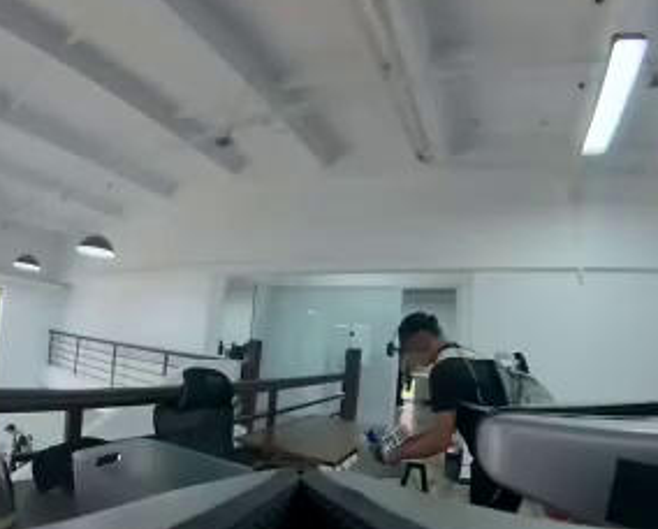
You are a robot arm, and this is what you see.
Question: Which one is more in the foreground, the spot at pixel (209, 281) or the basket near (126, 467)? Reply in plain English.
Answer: For the spot at pixel (209, 281) versus the basket near (126, 467), closer to the camera is the basket near (126, 467).

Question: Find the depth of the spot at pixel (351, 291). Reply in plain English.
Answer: The camera is separated from the spot at pixel (351, 291) by 580 centimeters.

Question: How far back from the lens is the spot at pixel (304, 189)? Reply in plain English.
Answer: The camera is separated from the spot at pixel (304, 189) by 454 centimeters.

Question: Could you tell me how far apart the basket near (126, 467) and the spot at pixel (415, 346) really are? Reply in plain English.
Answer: A straight line from the basket near (126, 467) to the spot at pixel (415, 346) would be 142 centimeters long.

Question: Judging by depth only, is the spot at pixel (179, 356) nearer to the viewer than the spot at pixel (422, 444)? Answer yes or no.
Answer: no

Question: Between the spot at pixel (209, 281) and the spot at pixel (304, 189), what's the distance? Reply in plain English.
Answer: Measured point to point, the spot at pixel (209, 281) and the spot at pixel (304, 189) are 192 centimeters apart.

